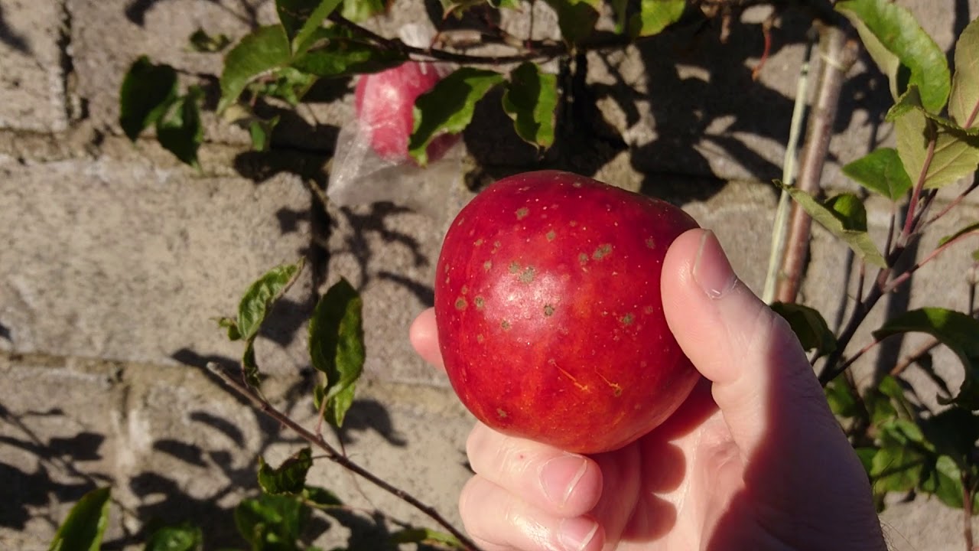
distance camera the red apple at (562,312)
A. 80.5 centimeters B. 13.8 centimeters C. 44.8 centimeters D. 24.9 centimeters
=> D.
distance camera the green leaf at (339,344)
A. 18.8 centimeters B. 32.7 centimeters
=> B.
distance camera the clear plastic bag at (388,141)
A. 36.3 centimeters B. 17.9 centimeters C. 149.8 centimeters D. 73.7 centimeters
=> A.
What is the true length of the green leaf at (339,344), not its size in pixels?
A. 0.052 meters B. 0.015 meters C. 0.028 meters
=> A.
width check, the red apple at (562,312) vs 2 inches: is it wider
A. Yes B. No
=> A.
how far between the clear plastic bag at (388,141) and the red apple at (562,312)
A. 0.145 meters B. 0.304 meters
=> A.
